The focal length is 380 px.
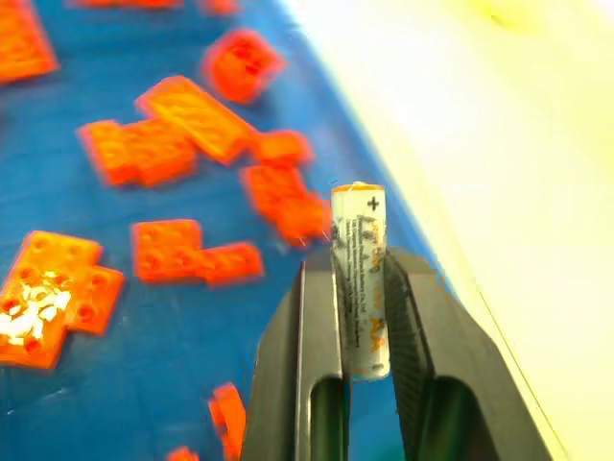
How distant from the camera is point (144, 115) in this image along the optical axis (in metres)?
0.22

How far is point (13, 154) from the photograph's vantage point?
196 millimetres

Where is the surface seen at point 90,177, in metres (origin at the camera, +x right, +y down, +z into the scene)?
(-0.111, -0.028, 0.197)

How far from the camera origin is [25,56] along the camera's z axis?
0.22 m

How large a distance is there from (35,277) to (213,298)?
0.252ft

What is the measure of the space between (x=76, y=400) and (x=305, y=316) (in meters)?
0.14

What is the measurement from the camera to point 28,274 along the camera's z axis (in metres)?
0.16

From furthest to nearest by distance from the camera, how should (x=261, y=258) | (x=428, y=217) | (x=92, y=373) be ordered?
(x=428, y=217) → (x=261, y=258) → (x=92, y=373)

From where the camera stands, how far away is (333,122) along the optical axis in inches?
9.93

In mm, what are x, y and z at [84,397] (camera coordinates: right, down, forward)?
(-89, 68, 153)

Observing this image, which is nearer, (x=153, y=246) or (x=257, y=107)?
(x=153, y=246)

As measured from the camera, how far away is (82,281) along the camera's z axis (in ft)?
0.55

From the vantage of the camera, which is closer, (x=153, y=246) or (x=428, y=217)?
(x=153, y=246)

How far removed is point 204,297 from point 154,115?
0.11 m

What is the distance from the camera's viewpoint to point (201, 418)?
0.517 ft

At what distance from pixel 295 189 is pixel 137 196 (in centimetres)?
8.5

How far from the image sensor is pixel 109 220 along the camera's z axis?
188mm

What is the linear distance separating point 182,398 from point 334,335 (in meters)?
0.12

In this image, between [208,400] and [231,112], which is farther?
[231,112]

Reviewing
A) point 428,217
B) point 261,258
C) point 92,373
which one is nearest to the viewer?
point 92,373

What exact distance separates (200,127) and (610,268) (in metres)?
0.31

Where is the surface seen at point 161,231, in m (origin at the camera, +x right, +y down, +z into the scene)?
(-0.070, 0.001, 0.188)

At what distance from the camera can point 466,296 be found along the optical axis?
0.766 ft
